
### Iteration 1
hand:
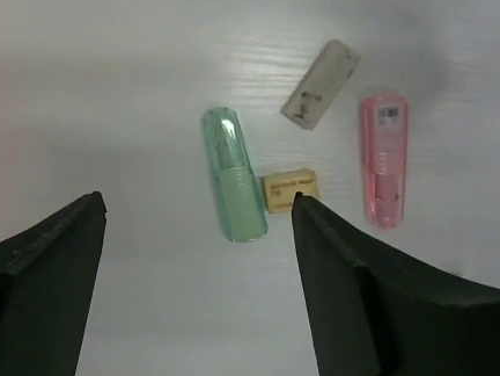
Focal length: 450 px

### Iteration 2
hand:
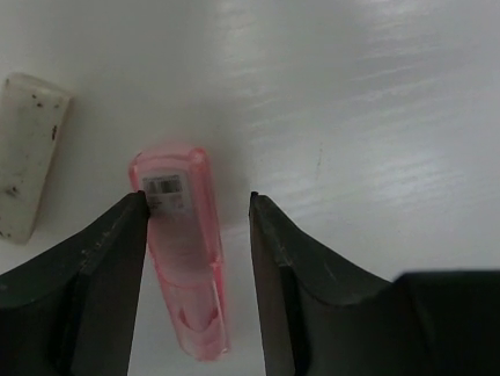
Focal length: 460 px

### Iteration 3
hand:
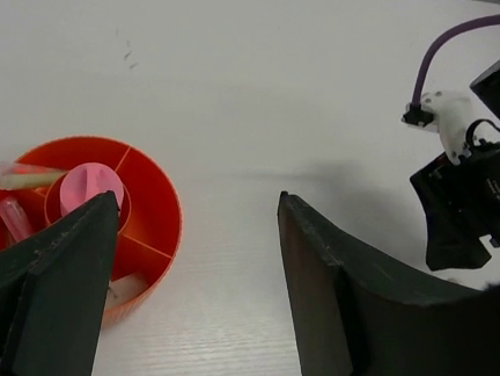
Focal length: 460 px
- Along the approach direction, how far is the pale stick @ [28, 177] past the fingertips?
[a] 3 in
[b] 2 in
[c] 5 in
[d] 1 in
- [c] 5 in
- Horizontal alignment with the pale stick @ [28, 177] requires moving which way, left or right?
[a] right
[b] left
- [b] left
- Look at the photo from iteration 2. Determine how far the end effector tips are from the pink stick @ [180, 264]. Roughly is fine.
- 1 in
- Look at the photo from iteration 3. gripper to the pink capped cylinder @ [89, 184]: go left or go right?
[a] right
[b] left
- [b] left
